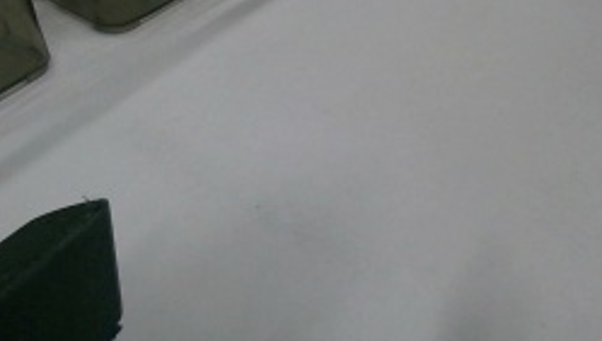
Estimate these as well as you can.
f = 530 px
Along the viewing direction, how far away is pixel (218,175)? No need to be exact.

About 17cm from the camera.

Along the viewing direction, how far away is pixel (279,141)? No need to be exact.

About 18cm from the camera.

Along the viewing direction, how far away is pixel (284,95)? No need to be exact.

About 20cm from the camera.

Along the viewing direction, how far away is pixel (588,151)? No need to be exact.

About 19cm from the camera.

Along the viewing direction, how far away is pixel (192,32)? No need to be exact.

About 22cm from the camera.

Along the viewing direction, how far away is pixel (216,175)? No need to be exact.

About 17cm from the camera.

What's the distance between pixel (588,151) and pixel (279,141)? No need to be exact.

Straight line: 12cm.

